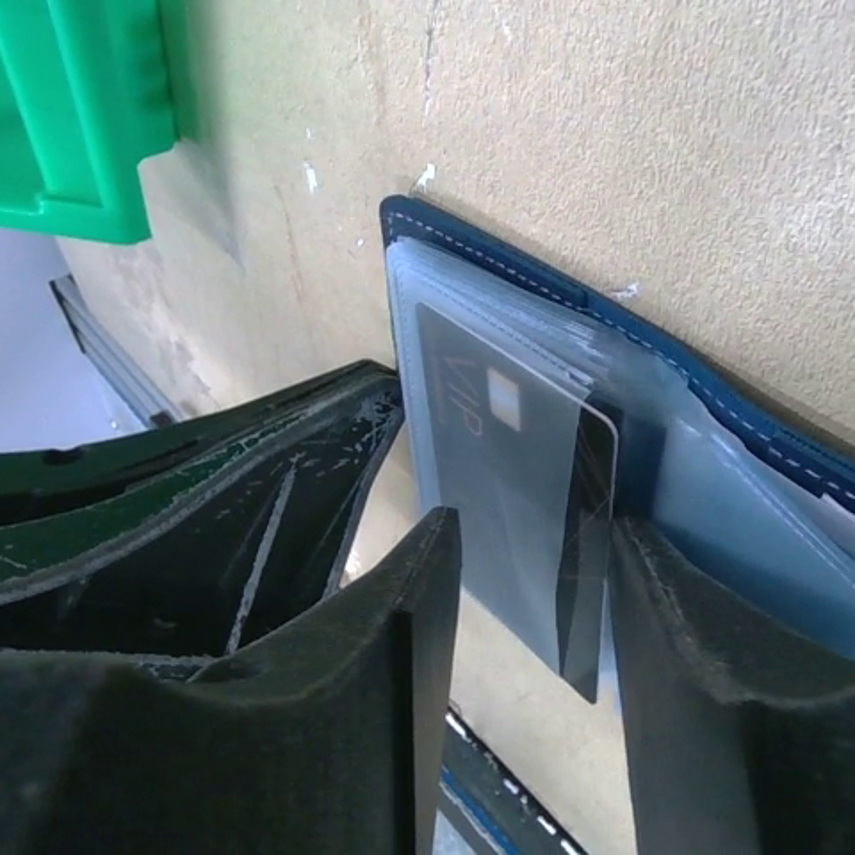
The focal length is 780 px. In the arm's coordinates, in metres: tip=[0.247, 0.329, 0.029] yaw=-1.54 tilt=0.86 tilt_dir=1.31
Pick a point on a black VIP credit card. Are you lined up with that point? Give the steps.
Black VIP credit card: pixel (503, 417)
Going straight down, the gripper lands at: (540, 515)
Offset right in the image ≈ -0.010 m
Offset up in the image ≈ 0.018 m
Image right, in the arm's axes = (cos(yaw), sin(yaw)) = (cos(-1.54), sin(-1.54)) = (0.031, -1.000)
Image up, in the arm's axes = (-sin(yaw), cos(yaw)) = (1.000, 0.031)
Move = offset right * image right + offset up * image up = -0.010 * (0.031, -1.000) + 0.018 * (1.000, 0.031) = (0.018, 0.011) m
New position = tip + move = (0.247, 0.329) + (0.018, 0.011) = (0.265, 0.340) m
Distance to move = sqrt(0.018^2 + 0.011^2) = 0.021 m
Lined up (within 0.02 m)? 0.021 >= 0.02, so no
